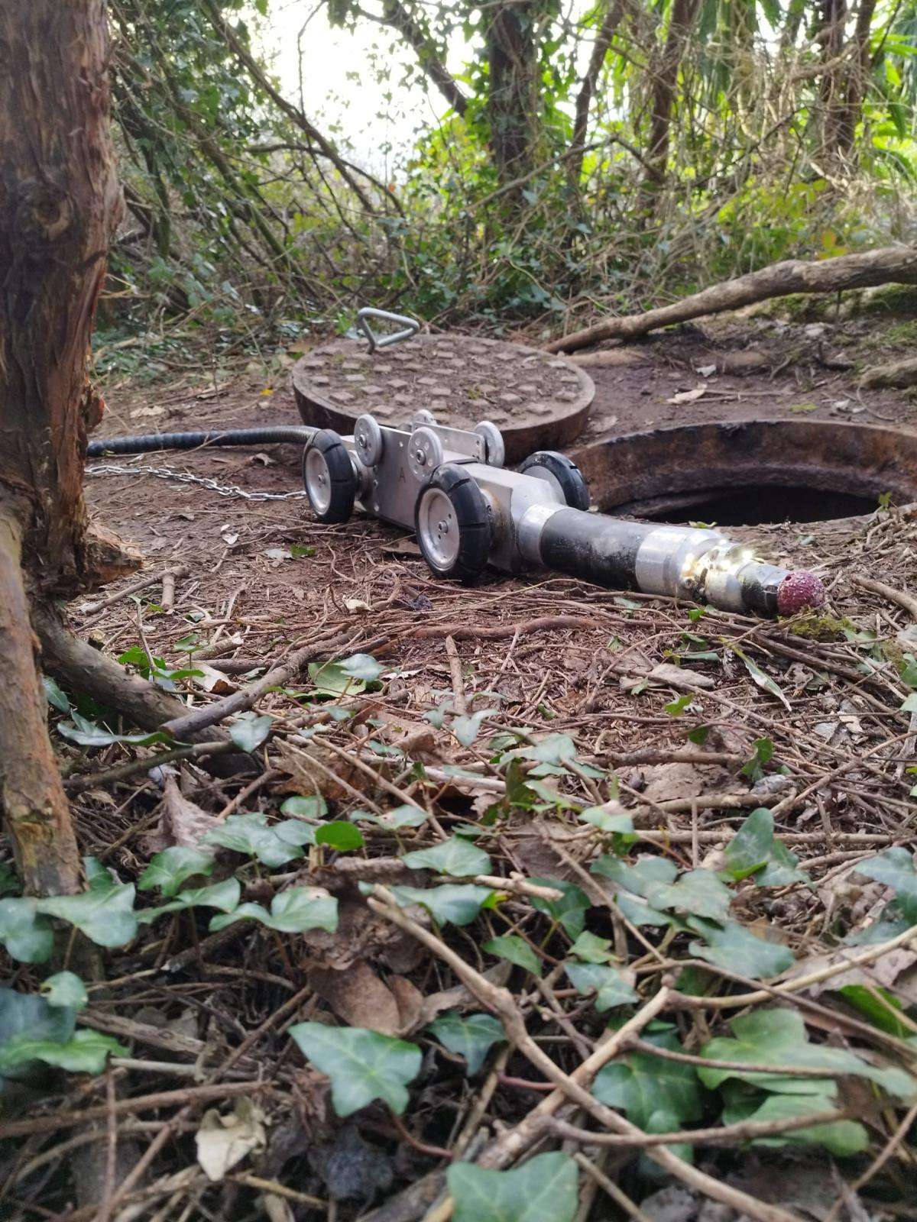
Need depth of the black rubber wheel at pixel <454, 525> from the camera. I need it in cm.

195.9 centimetres

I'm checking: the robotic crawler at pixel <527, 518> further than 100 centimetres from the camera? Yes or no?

yes

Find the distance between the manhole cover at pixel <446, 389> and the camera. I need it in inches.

108.5 inches

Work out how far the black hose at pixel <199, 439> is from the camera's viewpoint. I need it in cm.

276.5 centimetres

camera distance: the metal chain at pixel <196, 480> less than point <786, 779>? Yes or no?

no

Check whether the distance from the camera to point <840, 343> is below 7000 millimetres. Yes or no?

yes

